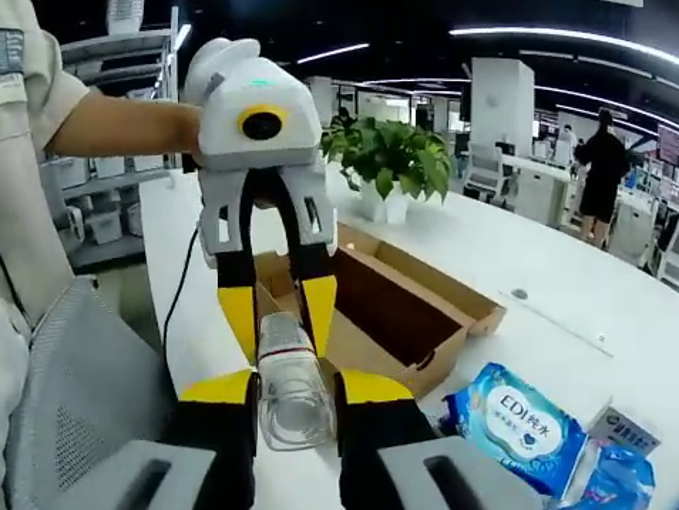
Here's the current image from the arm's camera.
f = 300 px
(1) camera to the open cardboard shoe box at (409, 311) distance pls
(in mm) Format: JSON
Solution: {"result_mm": 376}
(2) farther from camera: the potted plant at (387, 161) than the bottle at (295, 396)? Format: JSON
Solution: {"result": true}
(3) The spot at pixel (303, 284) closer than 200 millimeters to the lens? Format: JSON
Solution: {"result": true}
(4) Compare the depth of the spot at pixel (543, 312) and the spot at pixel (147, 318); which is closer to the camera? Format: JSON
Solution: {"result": "spot at pixel (543, 312)"}
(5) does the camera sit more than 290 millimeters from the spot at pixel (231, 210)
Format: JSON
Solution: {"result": false}
